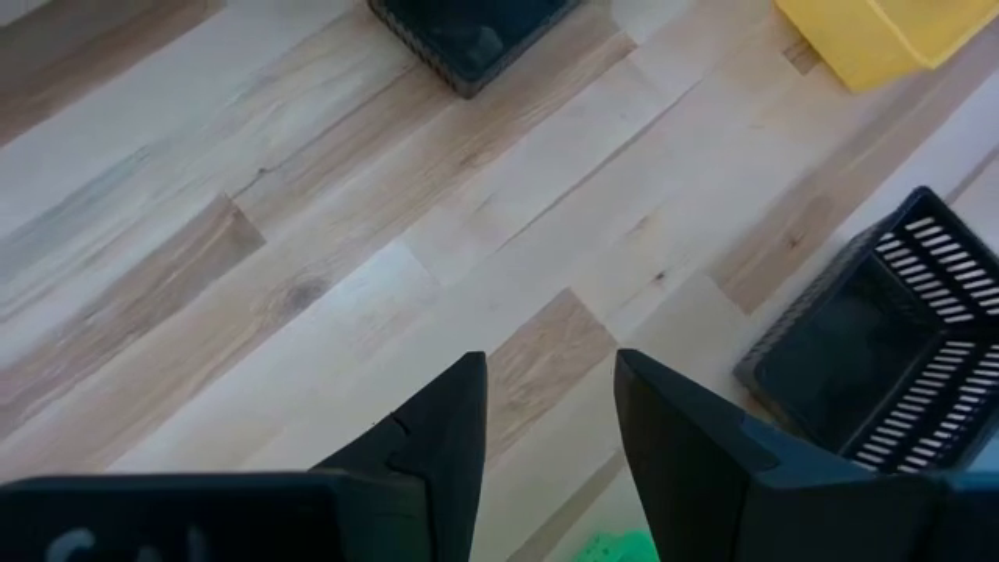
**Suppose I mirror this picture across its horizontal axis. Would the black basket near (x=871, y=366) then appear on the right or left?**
right

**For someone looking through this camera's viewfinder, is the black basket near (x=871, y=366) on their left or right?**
right

